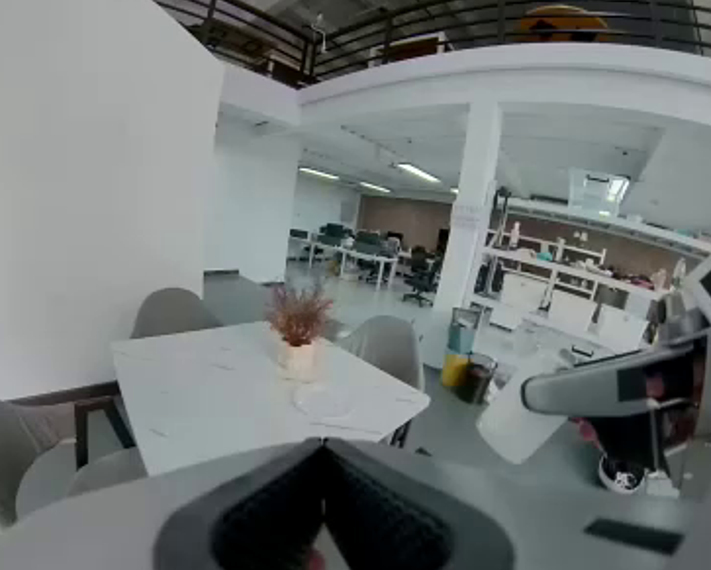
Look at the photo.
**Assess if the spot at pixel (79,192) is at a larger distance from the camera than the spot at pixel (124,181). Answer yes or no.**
no

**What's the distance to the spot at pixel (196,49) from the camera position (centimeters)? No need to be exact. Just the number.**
129

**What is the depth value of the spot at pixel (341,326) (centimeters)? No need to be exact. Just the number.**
361

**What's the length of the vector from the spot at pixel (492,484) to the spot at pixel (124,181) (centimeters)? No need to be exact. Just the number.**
176

